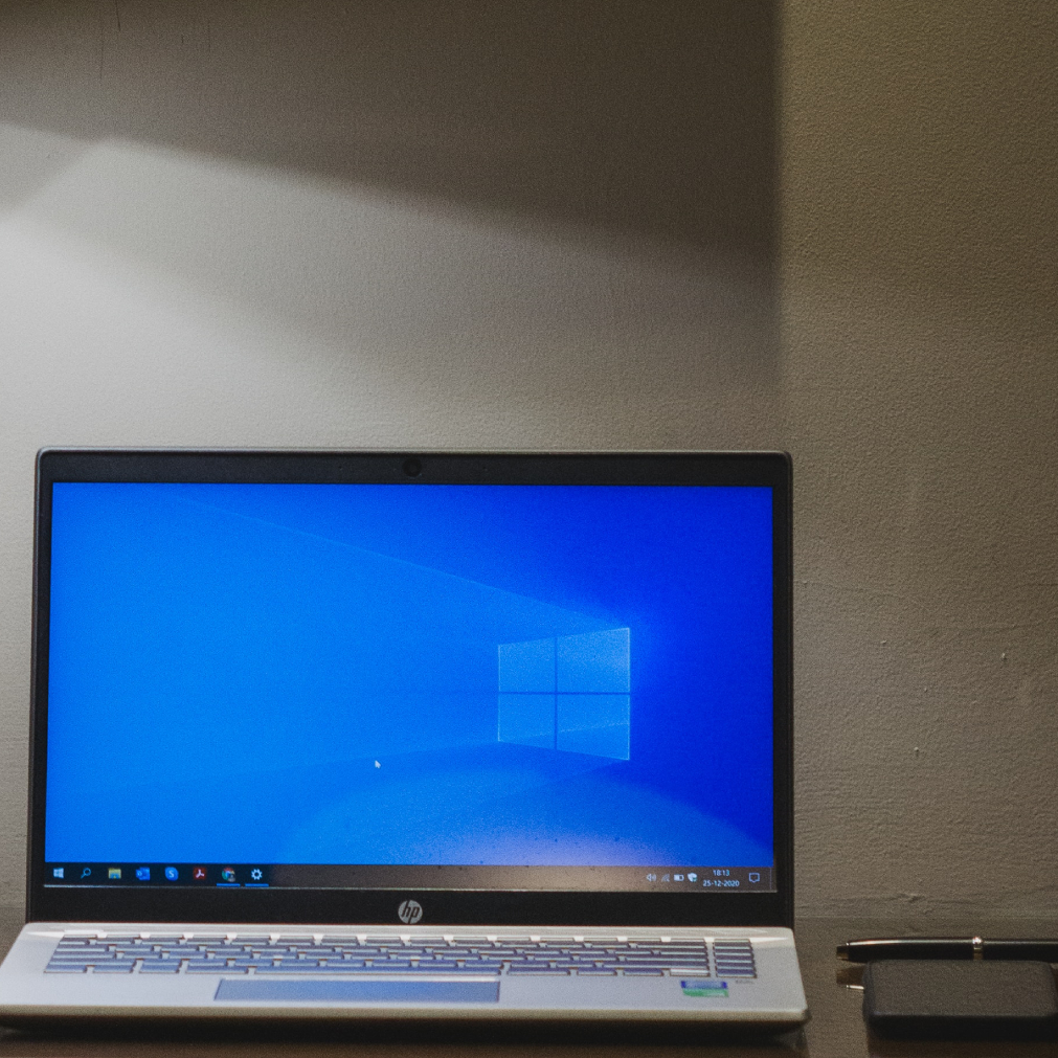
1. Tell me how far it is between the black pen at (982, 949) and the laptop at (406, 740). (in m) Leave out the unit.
0.260
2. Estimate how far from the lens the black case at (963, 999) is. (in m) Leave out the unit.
0.962
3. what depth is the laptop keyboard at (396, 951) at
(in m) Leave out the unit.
1.024
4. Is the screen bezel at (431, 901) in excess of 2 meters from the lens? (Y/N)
N
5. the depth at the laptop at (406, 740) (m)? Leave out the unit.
1.093
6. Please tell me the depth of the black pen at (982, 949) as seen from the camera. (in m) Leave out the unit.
1.059
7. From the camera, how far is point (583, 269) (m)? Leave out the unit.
1.248
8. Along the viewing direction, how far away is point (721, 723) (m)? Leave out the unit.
1.084
